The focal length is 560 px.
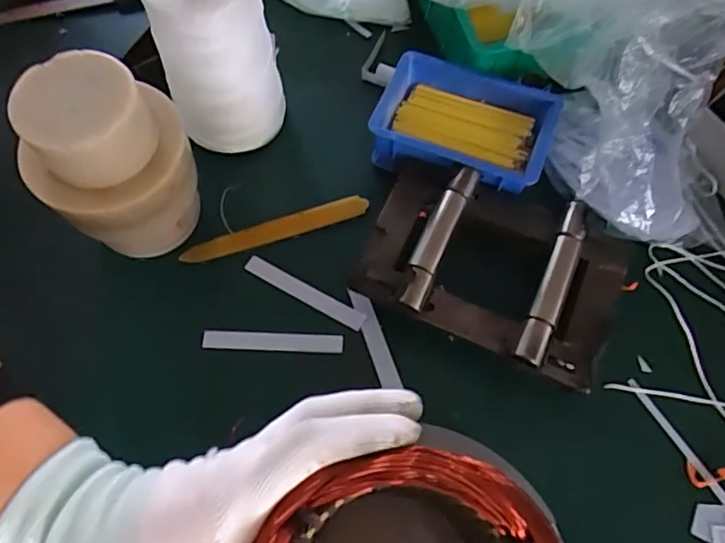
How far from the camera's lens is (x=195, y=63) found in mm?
425

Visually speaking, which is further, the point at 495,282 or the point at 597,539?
the point at 495,282

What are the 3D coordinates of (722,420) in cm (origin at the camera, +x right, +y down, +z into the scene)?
(27.4, 11.4, 42.7)

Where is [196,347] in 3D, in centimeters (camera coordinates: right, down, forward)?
(-13.9, 6.4, 47.1)

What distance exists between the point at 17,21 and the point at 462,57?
1.508 ft

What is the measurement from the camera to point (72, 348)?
0.461 meters

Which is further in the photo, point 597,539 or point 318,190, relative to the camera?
point 318,190

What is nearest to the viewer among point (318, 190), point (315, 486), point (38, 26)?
point (315, 486)

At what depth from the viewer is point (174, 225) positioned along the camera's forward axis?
0.449 m

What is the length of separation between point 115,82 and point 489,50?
0.302 metres

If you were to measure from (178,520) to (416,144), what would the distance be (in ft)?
1.086

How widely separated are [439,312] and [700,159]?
0.286 meters

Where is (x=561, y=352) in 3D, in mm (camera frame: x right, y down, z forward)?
(149, 60, 420)

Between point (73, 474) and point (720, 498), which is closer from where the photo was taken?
point (73, 474)

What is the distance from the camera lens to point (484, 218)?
0.465 m

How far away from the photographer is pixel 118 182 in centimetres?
38.8

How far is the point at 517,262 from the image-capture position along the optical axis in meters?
0.469

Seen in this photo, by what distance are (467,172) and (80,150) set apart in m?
0.281

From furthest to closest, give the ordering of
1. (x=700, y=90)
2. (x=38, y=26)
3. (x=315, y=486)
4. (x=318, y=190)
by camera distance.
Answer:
1. (x=38, y=26)
2. (x=318, y=190)
3. (x=700, y=90)
4. (x=315, y=486)

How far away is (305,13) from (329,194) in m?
0.223

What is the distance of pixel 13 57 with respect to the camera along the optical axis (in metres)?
0.563

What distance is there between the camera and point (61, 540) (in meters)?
0.240

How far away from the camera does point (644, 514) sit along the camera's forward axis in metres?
0.408
